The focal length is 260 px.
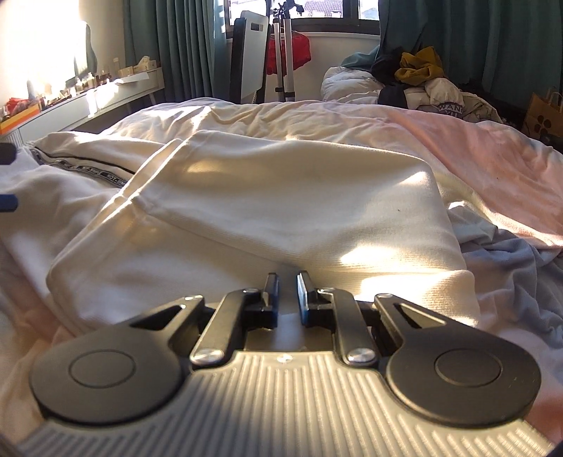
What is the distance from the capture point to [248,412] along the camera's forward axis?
0.042m

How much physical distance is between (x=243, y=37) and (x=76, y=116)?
3.355 ft

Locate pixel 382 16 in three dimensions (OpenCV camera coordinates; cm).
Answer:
(51.5, -110.1, 102.2)

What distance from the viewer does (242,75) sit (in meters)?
0.851

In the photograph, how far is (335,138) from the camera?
363 millimetres

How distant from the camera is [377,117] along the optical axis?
1.335 ft

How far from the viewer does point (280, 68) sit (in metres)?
1.222

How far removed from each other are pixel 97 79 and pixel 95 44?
1.275ft

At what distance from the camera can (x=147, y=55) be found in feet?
5.120

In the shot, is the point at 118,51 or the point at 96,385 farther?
the point at 118,51

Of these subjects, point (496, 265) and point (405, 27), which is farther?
point (405, 27)

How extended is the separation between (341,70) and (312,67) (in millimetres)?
469

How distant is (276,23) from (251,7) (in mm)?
685

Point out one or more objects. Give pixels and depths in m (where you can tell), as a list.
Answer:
- blue-grey blanket (510, 267)
- bed (493, 165): 0.295 m
- cream garment (274, 197)

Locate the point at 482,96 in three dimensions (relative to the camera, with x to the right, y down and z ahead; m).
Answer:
(1.167, -0.744, 1.102)

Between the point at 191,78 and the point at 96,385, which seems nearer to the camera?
the point at 96,385

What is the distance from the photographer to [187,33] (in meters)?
1.409

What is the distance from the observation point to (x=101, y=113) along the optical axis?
116.9 cm
